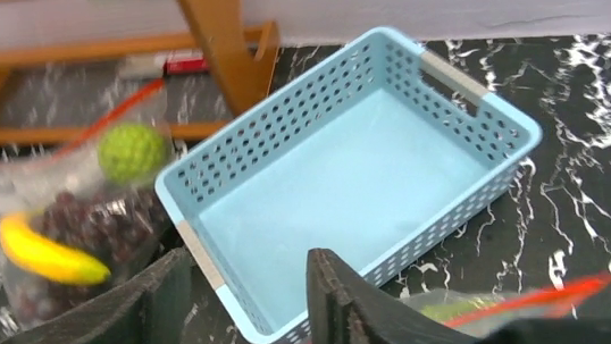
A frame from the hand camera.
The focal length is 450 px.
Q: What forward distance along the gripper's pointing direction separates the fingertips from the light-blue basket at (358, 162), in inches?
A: 10 in
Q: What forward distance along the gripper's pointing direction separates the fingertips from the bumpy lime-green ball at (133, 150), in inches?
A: 11 in
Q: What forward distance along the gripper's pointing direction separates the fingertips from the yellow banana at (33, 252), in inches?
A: 6 in
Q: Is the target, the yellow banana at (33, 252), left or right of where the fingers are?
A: left
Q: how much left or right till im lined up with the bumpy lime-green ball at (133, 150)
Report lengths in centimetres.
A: left by 14 cm
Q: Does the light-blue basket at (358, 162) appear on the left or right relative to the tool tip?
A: right
